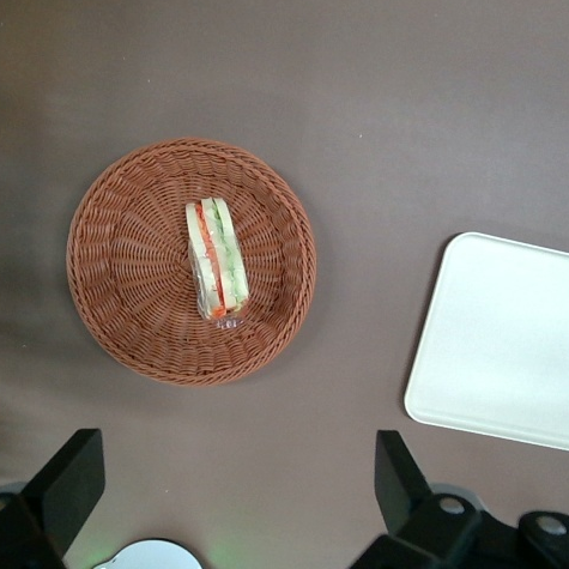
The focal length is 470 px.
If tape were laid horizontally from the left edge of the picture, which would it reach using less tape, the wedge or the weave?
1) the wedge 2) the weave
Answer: 2) the weave
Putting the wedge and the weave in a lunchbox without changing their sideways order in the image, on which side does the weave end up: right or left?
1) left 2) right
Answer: 1) left
